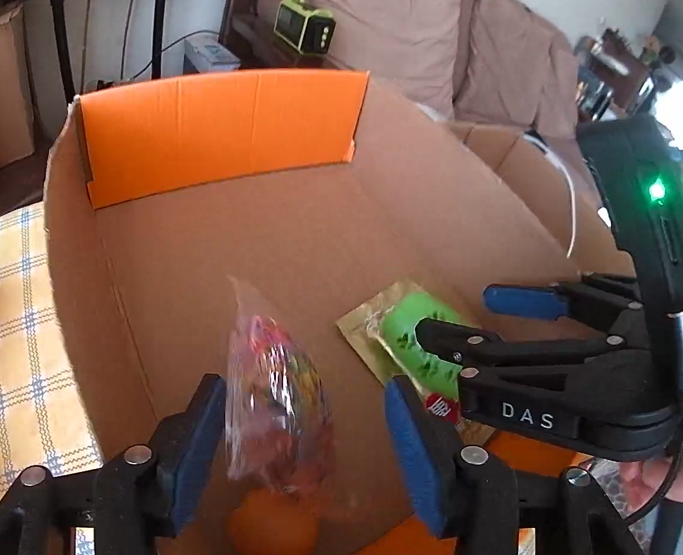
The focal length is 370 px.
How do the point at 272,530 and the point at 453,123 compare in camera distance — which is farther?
the point at 453,123

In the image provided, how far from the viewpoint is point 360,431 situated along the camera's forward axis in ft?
0.650

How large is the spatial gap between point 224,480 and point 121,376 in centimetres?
7.3

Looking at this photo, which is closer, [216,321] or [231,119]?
[216,321]

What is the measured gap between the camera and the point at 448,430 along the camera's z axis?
0.287ft

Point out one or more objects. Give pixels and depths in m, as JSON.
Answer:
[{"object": "checked tablecloth", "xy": [14, 425], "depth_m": 0.130}, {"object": "orange ball", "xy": [272, 530], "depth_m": 0.124}, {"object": "cardboard box", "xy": [218, 142], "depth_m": 0.255}]

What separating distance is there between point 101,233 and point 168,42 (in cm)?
85.3

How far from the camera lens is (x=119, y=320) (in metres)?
0.181

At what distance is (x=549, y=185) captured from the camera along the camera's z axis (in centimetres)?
43.7

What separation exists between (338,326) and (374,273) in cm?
5.9

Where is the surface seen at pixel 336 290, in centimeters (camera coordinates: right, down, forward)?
(-0.3, 0.9, 25.3)

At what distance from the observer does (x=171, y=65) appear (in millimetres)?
826

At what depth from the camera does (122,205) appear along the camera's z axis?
0.238 m

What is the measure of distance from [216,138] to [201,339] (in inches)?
5.86

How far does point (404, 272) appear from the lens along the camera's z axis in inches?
11.19

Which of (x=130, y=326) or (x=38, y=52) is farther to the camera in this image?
(x=38, y=52)

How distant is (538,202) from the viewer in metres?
0.455

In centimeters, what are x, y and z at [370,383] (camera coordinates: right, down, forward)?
(1.8, 6.4, 21.9)
